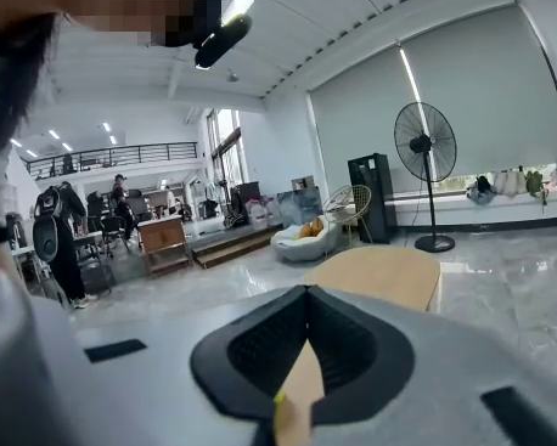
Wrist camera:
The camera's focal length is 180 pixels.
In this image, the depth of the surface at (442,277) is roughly 1.0 m.
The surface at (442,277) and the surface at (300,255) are 1.3 m apart.
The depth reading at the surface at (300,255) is 1.9 m.
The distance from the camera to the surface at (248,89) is 3.0 m.
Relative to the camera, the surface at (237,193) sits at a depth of 3.8 m.
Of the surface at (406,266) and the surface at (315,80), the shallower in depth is the surface at (406,266).
